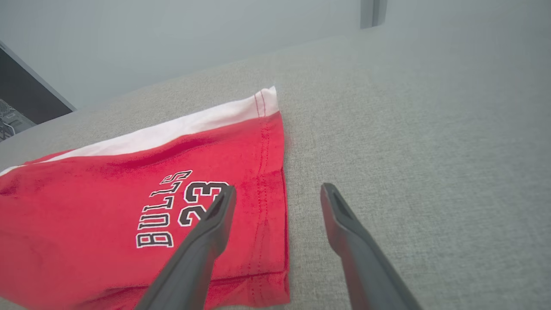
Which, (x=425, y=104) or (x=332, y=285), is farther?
(x=425, y=104)

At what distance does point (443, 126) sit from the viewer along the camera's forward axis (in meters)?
0.157

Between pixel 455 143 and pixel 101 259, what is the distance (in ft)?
0.873

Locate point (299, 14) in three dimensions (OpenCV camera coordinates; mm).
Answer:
(58, -385, 511)

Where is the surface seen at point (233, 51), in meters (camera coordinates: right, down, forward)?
(-0.117, -0.330, 0.576)

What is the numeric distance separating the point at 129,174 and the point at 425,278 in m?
0.234

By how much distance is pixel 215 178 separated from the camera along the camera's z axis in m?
0.166

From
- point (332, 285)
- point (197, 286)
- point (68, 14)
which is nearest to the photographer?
point (197, 286)

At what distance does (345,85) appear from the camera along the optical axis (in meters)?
0.211

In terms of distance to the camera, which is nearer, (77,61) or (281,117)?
(281,117)

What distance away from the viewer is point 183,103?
282 millimetres

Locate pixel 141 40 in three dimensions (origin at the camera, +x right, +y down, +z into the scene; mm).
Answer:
(-356, -349, 549)

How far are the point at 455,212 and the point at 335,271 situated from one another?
3.11 inches

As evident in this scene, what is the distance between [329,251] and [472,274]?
0.072 meters

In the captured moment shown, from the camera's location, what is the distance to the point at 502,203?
118 mm

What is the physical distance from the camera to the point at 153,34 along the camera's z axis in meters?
0.538

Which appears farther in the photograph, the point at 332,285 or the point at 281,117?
the point at 281,117

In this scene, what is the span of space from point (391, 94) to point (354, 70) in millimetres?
56

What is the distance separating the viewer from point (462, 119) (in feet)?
0.512

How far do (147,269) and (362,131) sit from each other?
0.604 feet

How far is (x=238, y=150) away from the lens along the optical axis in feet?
0.588

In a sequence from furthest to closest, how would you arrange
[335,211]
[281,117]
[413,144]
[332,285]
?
[281,117], [413,144], [332,285], [335,211]

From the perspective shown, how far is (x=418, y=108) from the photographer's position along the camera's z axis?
0.172m
